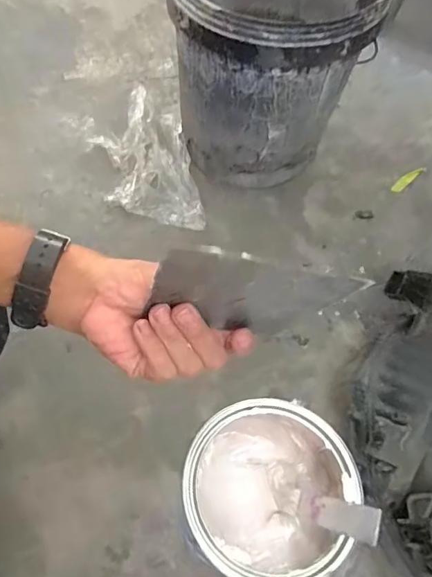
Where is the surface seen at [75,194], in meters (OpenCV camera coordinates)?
(-0.250, -0.167, 0.808)

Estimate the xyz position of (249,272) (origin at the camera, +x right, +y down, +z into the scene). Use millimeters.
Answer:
(20, -10, 286)

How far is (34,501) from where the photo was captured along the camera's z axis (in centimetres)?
57.8

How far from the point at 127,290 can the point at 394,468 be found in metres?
0.413

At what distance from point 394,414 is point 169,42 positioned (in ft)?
3.118

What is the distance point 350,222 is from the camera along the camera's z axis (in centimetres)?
84.6

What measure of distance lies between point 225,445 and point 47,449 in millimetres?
276

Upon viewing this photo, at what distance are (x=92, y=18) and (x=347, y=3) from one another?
2.127 ft

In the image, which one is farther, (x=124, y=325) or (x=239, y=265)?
(x=124, y=325)

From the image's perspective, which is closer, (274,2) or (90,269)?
(90,269)

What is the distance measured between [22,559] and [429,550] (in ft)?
1.544

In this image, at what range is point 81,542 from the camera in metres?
0.563

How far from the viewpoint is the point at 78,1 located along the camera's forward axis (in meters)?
1.107

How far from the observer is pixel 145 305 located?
1.031 feet

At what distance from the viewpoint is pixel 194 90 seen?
0.728 metres

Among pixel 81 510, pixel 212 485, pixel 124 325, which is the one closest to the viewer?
pixel 124 325

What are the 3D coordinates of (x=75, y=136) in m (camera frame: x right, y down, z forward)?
(-0.275, -0.296, 0.888)

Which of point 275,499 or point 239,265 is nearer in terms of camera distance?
point 239,265

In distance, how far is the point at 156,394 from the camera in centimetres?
66.7

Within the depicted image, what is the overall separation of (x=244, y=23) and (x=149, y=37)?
638mm

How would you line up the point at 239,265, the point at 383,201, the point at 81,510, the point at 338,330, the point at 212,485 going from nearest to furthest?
the point at 239,265 → the point at 212,485 → the point at 81,510 → the point at 338,330 → the point at 383,201

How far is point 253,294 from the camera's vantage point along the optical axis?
1.032 feet

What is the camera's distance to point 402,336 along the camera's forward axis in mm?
645
